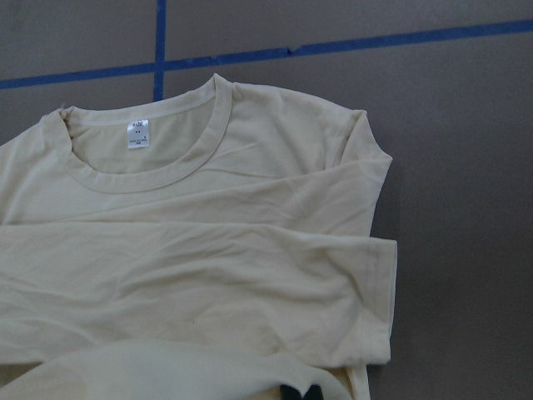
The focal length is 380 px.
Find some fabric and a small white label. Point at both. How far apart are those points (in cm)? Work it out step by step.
Fabric: at (217, 235), depth ≈ 32.9 cm
Small white label: at (137, 129), depth ≈ 36.3 cm
Gap across the image ≈ 12.5 cm
Depth gap = 36.3 - 32.9 = 3.4 cm
Distance = sqrt(gap across the image^2 + depth gap^2) = sqrt(12.5^2 + 3.4^2) = 13.0 cm
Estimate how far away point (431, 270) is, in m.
0.295
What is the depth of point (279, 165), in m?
0.331
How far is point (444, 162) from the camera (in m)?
0.305
